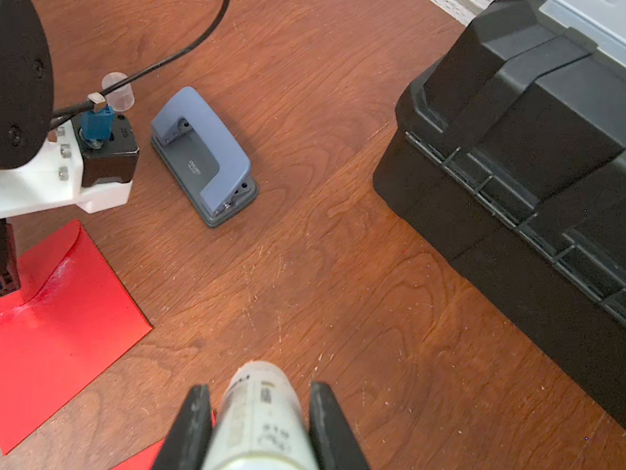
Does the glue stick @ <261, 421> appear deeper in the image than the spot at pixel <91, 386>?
no

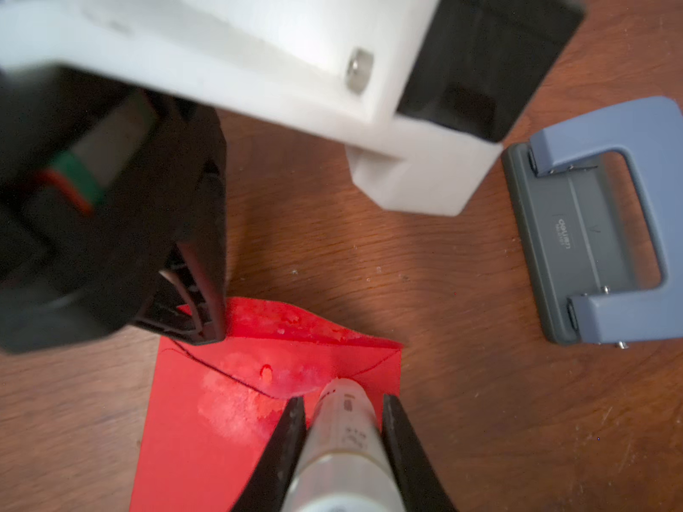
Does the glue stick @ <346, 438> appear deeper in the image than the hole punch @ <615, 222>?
no

